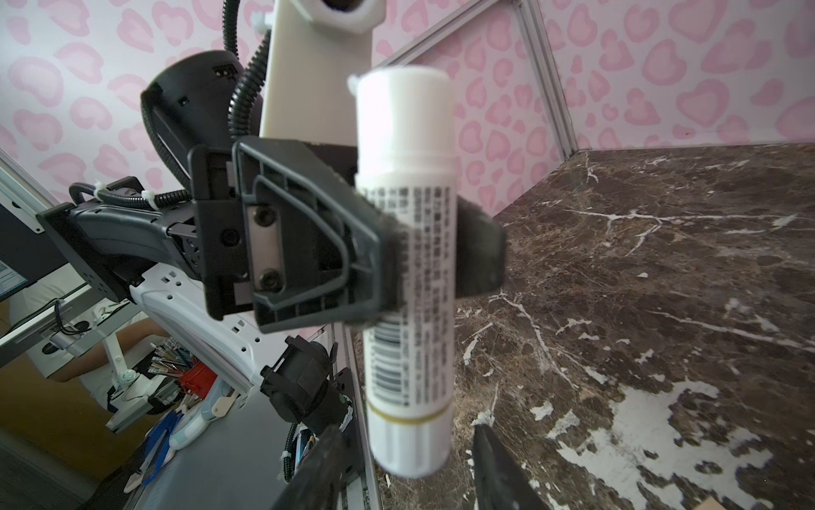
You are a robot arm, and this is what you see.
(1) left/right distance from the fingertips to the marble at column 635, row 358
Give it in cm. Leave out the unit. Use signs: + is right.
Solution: 24.2
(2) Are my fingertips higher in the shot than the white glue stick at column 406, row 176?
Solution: no
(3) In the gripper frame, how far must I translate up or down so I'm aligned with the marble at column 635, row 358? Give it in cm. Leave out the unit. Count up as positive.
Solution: -13.5
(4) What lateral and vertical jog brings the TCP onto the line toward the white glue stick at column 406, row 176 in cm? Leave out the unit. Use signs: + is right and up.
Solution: 0.1, 7.4
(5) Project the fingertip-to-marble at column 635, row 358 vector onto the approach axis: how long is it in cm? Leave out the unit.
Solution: 15.6
